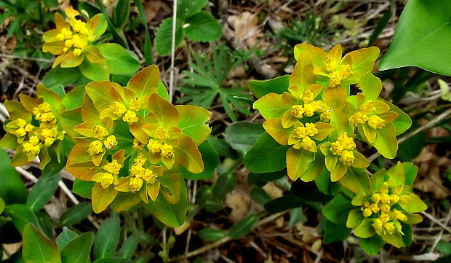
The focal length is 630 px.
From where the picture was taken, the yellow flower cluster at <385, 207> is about 11.6in away.
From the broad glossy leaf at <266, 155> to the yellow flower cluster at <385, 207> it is 2.4in.
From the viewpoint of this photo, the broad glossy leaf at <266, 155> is 11.3in away.
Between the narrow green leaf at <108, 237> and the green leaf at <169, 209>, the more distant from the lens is the narrow green leaf.
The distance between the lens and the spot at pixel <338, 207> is 12.1in.
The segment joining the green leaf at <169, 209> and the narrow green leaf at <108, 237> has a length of 2.7in.
